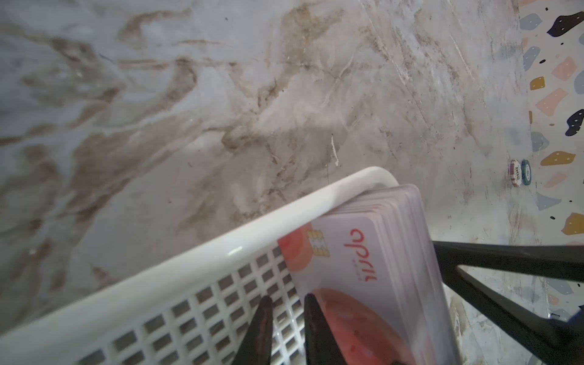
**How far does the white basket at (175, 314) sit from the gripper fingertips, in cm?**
The fingertips are 4.7 cm from the white basket at (175, 314).

